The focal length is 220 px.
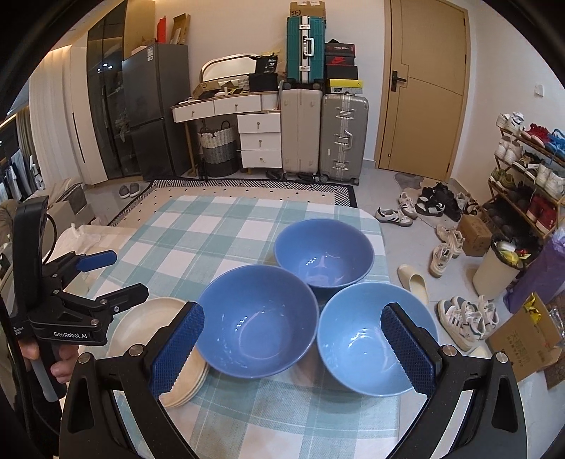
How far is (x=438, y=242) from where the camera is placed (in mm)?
1284

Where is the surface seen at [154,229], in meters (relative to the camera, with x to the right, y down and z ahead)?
(-0.451, -0.052, 0.599)

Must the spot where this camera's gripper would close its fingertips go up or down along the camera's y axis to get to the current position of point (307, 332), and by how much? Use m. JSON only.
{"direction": "down", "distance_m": 0.086}

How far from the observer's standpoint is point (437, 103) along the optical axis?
5.111 ft

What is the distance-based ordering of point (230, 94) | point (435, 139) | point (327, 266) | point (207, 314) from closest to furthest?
1. point (207, 314)
2. point (327, 266)
3. point (230, 94)
4. point (435, 139)

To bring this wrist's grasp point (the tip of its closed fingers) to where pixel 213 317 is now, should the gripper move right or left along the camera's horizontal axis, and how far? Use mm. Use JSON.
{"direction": "left", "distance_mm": 129}

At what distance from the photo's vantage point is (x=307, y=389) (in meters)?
0.285

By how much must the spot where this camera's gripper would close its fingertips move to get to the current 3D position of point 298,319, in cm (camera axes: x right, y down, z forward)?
(0.8, 8.0, 19.9)

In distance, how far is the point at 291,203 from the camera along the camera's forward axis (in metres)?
0.692

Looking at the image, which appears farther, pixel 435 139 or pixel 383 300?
pixel 435 139

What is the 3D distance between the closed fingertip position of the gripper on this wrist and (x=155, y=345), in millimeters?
84

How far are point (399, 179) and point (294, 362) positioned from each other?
7.534 feet

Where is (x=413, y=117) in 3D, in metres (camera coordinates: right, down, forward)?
(1.280, -1.362, 1.754)

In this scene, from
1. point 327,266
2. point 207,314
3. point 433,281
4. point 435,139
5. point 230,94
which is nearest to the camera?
point 207,314

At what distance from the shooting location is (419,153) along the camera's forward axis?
2.020 metres

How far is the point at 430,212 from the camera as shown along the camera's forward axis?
1506 mm

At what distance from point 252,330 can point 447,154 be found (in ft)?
9.017

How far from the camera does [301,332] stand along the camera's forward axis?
311mm

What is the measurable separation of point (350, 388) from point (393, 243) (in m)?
1.229

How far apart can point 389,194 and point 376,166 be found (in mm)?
662

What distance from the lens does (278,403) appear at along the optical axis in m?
0.268

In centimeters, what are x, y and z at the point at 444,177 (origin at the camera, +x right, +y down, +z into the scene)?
(187.4, -84.3, 212.3)

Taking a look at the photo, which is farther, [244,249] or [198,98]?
[198,98]

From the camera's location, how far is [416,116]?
5.700 feet

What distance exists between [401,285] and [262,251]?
845 mm

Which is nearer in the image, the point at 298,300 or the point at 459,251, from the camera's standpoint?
the point at 298,300

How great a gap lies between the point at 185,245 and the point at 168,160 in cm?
191.7
